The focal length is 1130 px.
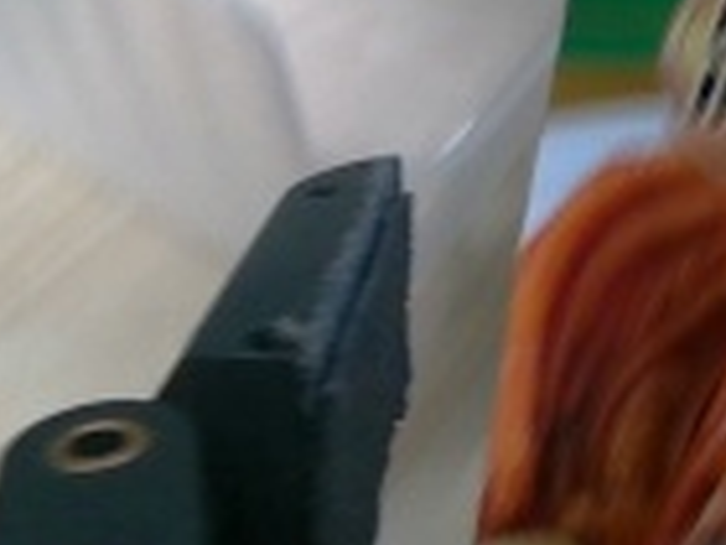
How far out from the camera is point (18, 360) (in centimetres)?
21.6

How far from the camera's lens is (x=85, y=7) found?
0.169m

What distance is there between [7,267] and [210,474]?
6.36 inches

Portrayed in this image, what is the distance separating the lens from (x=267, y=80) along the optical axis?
0.504ft

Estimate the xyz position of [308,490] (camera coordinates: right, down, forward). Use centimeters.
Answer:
(-0.3, 1.4, 7.5)

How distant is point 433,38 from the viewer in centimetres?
25.8

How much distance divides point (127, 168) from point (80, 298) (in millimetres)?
26

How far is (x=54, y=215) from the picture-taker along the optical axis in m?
0.232

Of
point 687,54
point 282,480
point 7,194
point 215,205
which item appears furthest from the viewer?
point 7,194

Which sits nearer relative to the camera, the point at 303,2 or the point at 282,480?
the point at 282,480

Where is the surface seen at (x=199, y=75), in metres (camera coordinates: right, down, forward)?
(-0.023, -0.028, 0.165)

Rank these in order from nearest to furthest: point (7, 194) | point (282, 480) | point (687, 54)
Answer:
point (282, 480) → point (687, 54) → point (7, 194)

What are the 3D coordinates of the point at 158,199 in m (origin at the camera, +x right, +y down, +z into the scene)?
(-0.037, -0.014, 0.221)

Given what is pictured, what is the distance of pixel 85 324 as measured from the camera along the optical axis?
0.721ft

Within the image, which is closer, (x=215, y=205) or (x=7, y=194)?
(x=215, y=205)

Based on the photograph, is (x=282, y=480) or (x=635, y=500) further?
(x=635, y=500)

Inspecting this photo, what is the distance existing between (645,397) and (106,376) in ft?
0.360

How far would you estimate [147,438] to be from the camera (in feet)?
0.234

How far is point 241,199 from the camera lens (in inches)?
7.66

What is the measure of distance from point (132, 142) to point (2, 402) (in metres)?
0.051

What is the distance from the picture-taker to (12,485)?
68 mm

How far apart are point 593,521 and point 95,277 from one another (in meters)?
0.118
